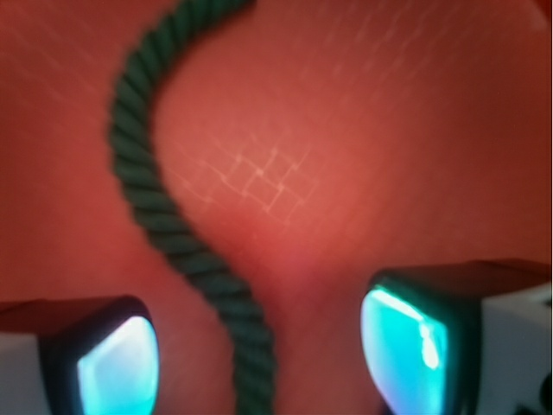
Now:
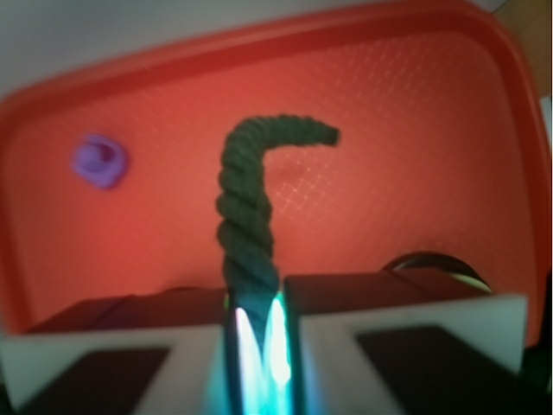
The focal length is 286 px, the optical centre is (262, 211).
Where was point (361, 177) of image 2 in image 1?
[393, 151]
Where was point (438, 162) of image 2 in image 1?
[517, 135]
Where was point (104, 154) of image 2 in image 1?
out of view
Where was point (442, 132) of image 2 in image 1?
[521, 85]
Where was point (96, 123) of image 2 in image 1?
out of view
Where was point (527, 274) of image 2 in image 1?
out of view
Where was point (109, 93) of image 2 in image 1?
out of view
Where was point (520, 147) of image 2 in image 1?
out of view
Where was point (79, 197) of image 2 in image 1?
out of view
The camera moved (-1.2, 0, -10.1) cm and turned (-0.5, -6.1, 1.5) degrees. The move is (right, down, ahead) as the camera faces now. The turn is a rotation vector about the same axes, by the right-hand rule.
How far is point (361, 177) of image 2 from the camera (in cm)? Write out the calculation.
Same point in image 1: (393, 151)
Lens distortion: small
Corrected for the turn = (393, 151) rotated by (0.5, 6.1, -1.5) degrees = (430, 141)
Shift in x = 430 − 361 = 69 px
Pixels from centre = 430 − 262 = 168 px
Depth = (focal length × move right − pixels from centre × move ahead) ÷ shift = (286 × (-1.2) − 168 × (-10.1)) ÷ 69 = (-343.2 − (-1696.8)) ÷ 69 = 1353.6 ÷ 69 = 19.6 cm
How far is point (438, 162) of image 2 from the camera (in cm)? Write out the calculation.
Same point in image 1: (517, 135)
Lens distortion: too large to triangulate
Depth by eye ≈ 19.2 cm
